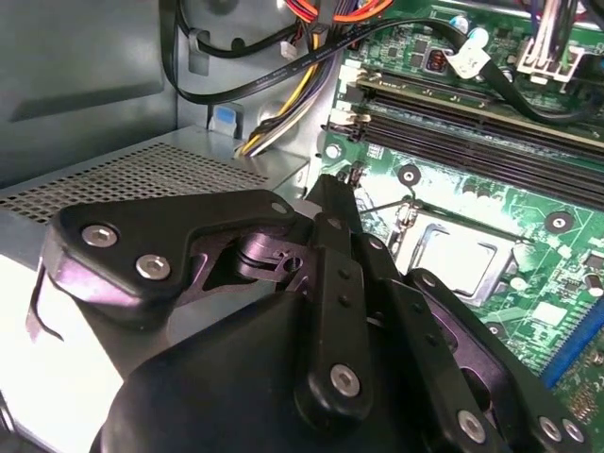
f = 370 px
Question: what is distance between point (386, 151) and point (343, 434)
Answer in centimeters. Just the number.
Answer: 16.1

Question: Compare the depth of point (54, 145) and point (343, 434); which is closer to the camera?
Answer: point (343, 434)

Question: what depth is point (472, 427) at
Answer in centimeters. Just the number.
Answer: 6.5

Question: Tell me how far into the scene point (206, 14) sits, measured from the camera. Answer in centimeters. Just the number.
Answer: 21.5

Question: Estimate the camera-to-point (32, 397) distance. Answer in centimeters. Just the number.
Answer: 15.5

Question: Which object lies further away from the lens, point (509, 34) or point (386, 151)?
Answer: point (386, 151)

